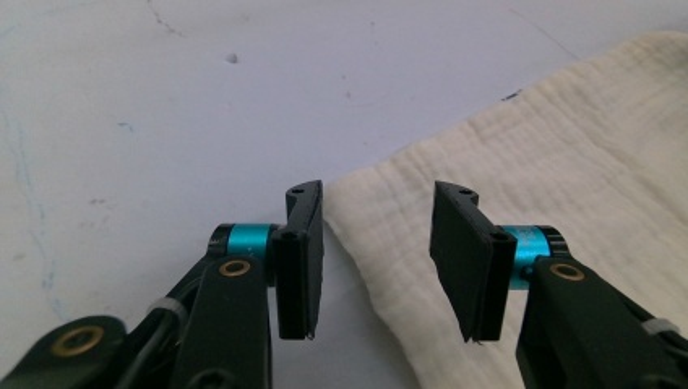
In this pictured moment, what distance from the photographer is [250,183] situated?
13.8 centimetres

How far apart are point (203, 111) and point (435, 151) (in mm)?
105

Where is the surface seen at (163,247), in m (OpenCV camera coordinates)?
(-0.062, 0.018, 0.120)

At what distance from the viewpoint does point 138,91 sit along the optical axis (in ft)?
0.502

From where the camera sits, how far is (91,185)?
127mm

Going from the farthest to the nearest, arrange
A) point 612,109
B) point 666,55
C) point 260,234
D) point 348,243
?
point 666,55, point 612,109, point 348,243, point 260,234

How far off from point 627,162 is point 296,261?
0.626 ft

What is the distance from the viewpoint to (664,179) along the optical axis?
0.583 ft

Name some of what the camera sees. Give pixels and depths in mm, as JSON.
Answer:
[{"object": "cloth", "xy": [568, 146], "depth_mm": 179}]

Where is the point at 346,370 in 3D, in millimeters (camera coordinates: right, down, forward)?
(1, 55, 110)

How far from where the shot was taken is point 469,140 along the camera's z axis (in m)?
0.170

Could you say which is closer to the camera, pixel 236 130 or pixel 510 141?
pixel 236 130

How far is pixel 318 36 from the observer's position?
0.629 feet

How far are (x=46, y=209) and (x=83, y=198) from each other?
0.037ft

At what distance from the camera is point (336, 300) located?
0.120 metres

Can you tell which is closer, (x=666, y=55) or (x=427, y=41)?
(x=427, y=41)

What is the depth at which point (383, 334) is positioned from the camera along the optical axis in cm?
11.7

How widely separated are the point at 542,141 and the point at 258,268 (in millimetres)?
164
